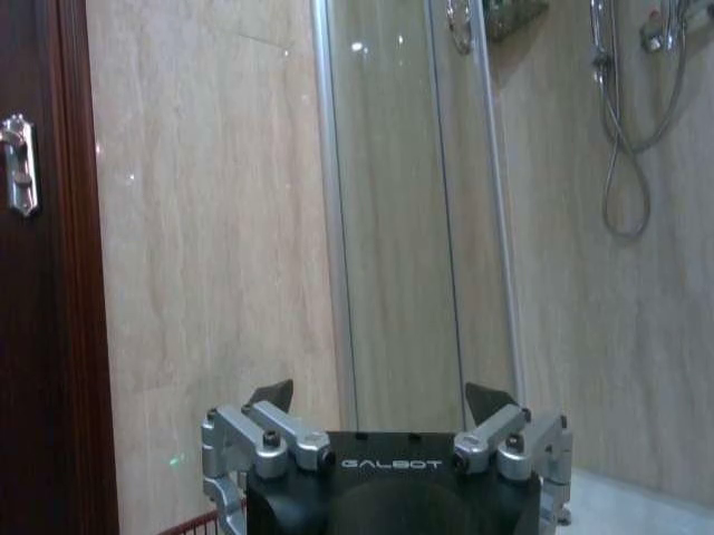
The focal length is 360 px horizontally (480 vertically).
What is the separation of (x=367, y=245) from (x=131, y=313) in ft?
1.662

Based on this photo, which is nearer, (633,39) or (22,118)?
(22,118)

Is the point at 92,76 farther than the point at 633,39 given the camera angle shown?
No

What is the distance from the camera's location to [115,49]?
72.5cm

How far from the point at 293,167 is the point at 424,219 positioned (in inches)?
14.99

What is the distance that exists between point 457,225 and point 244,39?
2.051 feet

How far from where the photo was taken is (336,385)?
0.944 m

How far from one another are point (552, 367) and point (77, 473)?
1385mm

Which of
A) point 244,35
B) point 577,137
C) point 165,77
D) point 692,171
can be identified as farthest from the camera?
point 577,137

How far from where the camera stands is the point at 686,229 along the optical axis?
102.4 centimetres

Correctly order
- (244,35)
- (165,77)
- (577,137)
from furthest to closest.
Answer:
(577,137) → (244,35) → (165,77)

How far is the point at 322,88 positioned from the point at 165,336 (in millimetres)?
602

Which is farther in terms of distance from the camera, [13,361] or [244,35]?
[244,35]

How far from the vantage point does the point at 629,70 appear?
1.122 metres

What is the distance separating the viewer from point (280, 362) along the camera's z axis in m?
0.869

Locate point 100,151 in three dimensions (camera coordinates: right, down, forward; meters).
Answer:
(-0.505, -0.174, 0.700)

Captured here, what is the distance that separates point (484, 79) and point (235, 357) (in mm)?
660

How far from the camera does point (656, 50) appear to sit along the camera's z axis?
106.6cm

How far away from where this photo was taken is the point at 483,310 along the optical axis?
0.630 meters

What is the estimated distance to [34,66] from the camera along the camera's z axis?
2.343 feet

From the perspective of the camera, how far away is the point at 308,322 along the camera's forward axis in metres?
0.917

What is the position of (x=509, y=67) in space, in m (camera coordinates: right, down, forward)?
(0.595, -0.611, 1.446)

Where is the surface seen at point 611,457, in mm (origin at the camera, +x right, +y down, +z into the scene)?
(823, 461, 1176)
